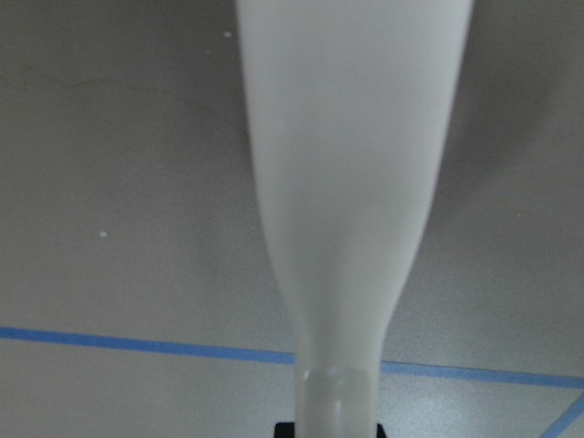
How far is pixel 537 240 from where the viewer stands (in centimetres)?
17.0

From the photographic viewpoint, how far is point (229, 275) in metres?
0.19

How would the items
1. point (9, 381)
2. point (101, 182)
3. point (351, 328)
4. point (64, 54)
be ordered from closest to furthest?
point (64, 54)
point (101, 182)
point (351, 328)
point (9, 381)

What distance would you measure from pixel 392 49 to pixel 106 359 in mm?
218

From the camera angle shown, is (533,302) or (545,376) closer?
(533,302)

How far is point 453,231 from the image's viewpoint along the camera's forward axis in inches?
6.65

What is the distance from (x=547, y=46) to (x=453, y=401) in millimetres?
204

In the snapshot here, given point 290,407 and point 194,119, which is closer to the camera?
point 194,119

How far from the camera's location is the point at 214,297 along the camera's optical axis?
0.654 feet

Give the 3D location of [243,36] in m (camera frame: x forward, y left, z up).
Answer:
(0.127, 0.015, 0.054)

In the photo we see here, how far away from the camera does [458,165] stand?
0.15m

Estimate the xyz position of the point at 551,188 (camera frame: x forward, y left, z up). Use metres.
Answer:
(0.154, -0.095, 0.011)

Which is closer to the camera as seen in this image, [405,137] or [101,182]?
[405,137]

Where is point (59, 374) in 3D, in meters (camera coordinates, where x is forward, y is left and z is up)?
(0.249, 0.138, -0.093)

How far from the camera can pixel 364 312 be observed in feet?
0.59

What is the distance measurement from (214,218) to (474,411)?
20.1 centimetres

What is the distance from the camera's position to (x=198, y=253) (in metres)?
0.18

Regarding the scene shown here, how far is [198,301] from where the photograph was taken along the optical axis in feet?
0.66

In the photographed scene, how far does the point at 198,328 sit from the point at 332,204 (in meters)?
0.11

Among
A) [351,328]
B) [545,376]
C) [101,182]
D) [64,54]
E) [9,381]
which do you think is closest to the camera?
[64,54]

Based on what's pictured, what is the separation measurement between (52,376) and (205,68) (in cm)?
21.7

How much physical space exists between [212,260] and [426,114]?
0.11 m

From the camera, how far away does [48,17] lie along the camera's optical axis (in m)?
0.12
